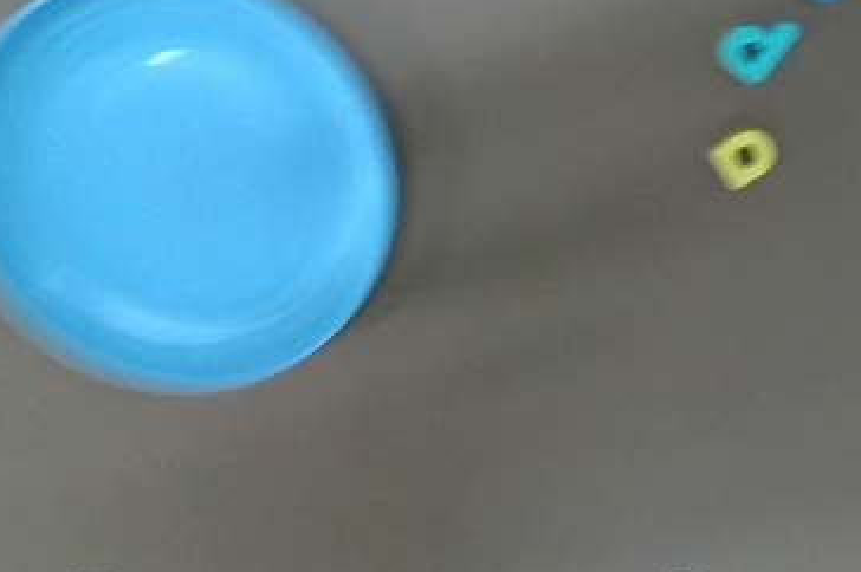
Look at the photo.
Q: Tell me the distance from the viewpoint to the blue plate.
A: Approximately 42.8 centimeters.
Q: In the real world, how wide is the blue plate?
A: Approximately 19.7 centimeters.
